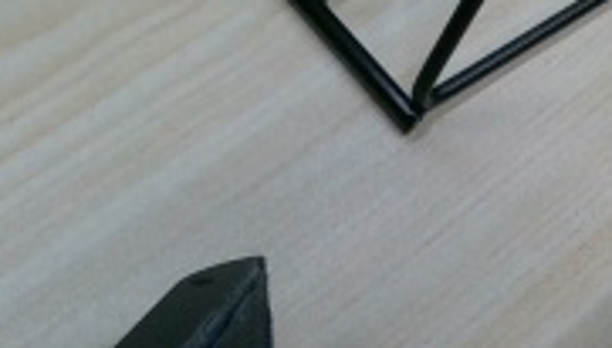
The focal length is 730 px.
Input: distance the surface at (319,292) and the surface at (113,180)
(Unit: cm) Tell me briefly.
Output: Roughly 4.1 centimetres.
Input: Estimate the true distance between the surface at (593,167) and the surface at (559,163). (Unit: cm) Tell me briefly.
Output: About 0.7 centimetres apart.
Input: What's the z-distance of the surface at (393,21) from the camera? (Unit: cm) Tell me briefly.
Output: Somewhere near 15.2 centimetres.
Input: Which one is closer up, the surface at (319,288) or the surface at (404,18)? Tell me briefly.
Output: Closer: the surface at (319,288)
